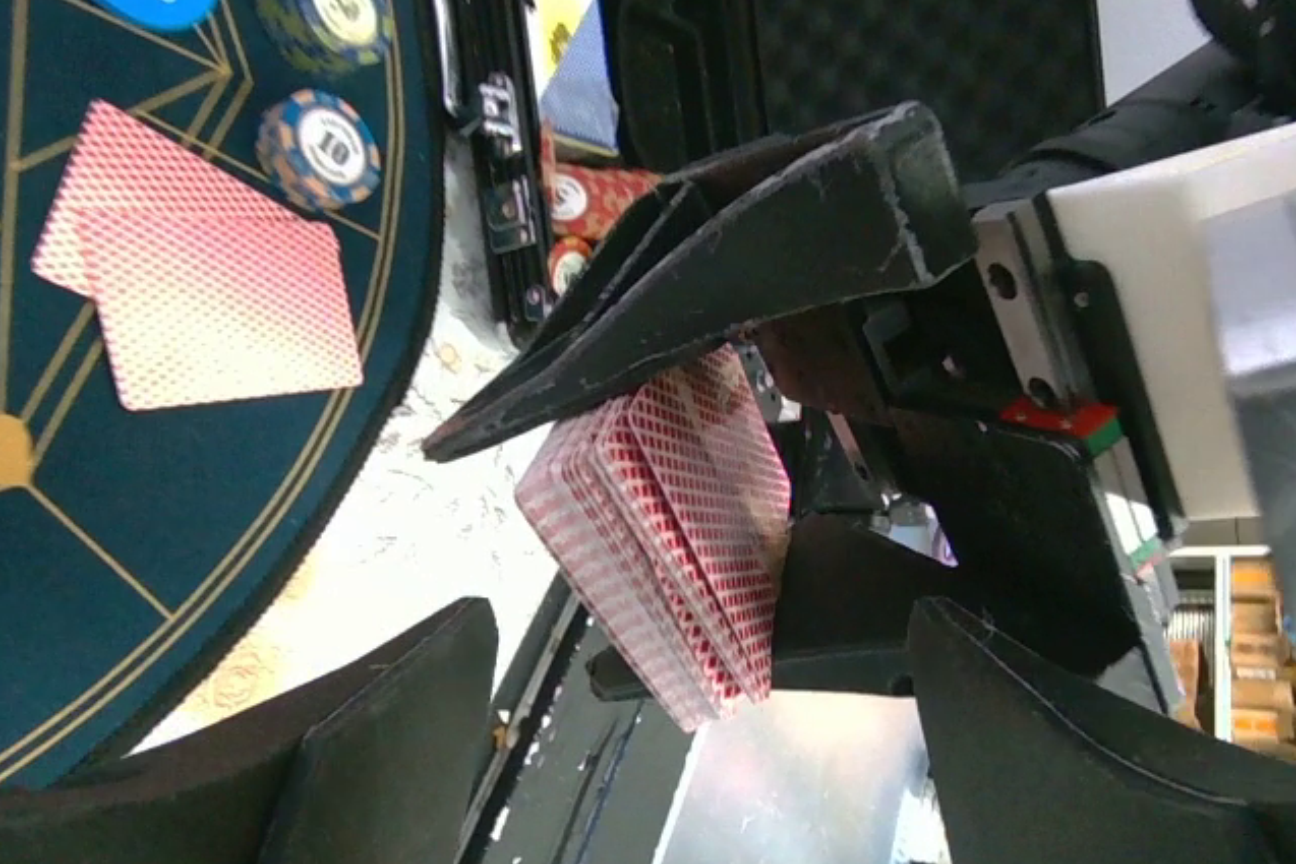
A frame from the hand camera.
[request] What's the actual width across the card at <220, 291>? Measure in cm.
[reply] 8.7 cm.
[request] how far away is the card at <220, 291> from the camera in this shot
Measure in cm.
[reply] 30.2 cm.
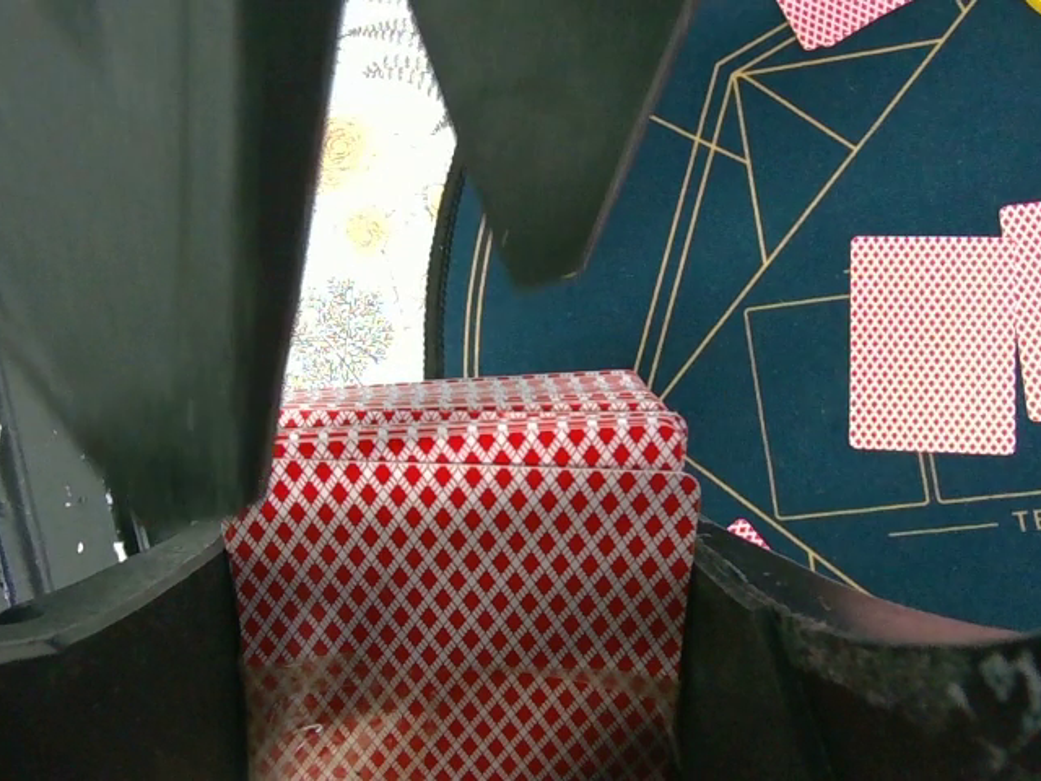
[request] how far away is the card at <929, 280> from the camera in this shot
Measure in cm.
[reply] 28.6 cm.
